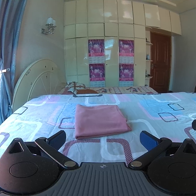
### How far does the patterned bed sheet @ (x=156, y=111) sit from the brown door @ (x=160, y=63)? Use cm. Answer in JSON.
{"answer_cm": 328.6}

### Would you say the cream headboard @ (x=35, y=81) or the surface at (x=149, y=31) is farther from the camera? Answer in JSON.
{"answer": "surface at (x=149, y=31)"}

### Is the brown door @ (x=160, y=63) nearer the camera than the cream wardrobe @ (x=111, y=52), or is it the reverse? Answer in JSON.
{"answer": "cream wardrobe"}

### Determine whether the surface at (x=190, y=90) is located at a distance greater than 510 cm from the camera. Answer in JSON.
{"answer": false}

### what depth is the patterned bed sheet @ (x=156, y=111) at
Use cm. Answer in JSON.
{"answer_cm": 64.3}

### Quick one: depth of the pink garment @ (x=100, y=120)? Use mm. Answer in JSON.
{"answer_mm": 523}

